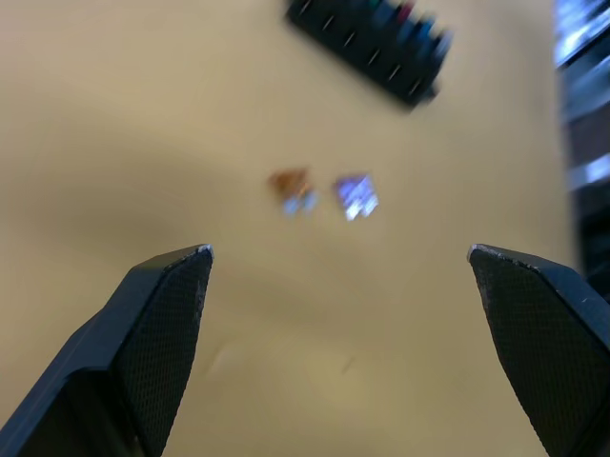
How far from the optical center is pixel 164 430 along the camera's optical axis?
2.74 inches

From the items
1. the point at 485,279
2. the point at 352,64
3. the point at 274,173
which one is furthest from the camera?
the point at 352,64

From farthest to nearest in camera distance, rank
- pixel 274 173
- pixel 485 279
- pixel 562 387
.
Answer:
1. pixel 274 173
2. pixel 485 279
3. pixel 562 387

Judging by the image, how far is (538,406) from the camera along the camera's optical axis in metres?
0.072

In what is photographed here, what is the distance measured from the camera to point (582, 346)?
0.201 feet

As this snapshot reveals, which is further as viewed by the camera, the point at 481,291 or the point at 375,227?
the point at 375,227

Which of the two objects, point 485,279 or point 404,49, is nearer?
point 485,279

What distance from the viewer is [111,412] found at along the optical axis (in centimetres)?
5.8

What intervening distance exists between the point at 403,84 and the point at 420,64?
1.4cm

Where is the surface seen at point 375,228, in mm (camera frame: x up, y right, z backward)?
(-1, 34, -181)

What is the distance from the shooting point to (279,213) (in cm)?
16.8

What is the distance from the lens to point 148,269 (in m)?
0.073

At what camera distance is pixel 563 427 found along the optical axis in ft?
0.213

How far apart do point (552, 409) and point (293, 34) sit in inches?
8.75

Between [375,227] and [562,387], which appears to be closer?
[562,387]

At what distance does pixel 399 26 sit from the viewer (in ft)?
0.692

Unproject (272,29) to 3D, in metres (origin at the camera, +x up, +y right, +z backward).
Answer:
(0.115, -0.019, -0.221)

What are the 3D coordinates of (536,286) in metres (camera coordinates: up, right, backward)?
(-0.012, 0.045, -0.073)

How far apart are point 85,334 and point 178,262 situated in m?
0.023

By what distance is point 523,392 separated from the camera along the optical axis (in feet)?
0.252

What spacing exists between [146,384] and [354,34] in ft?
0.684

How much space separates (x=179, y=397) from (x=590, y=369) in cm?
7.4

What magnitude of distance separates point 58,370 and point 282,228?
11.4cm
